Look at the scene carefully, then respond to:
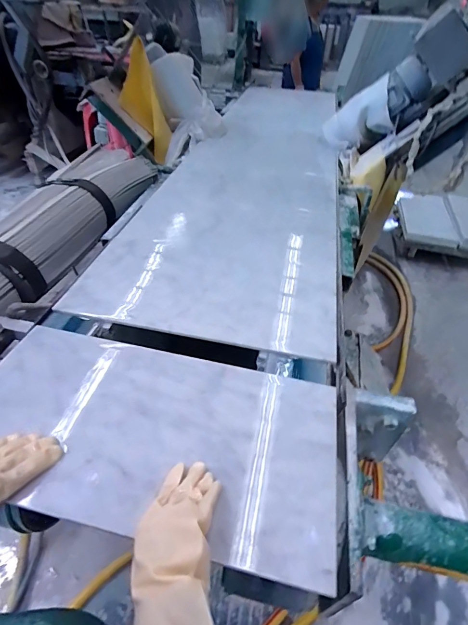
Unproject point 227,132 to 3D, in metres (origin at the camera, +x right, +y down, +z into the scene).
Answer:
(-0.026, -0.785, 1.507)

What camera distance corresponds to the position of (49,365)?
618 mm

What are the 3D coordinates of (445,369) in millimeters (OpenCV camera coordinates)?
(972, 260, 1586)

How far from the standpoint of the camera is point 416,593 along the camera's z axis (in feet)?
3.35

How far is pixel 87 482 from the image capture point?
18.93 inches

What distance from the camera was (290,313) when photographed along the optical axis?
29.69 inches

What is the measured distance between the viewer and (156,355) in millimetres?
663

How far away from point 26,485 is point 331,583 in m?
0.41

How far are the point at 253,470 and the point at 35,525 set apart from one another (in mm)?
422

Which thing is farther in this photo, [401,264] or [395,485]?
[401,264]

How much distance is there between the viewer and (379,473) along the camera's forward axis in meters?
1.26

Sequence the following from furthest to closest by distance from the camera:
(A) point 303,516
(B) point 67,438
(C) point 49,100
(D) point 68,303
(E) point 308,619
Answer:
(C) point 49,100, (E) point 308,619, (D) point 68,303, (B) point 67,438, (A) point 303,516

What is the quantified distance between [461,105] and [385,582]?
4.969ft

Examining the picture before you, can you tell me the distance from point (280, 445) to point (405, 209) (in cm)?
211.1

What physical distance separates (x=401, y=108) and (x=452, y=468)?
4.411 feet

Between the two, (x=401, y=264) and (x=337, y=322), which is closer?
(x=337, y=322)

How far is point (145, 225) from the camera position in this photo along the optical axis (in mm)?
954

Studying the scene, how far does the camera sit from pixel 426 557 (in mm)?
542

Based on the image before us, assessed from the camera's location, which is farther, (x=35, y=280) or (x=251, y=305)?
(x=35, y=280)

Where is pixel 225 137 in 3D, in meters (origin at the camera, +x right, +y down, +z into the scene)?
(-0.038, -0.747, 1.474)

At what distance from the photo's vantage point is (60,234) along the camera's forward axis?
1.05 m

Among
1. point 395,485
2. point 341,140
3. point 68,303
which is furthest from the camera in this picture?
point 341,140

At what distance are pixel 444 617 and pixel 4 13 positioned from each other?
8.595 ft
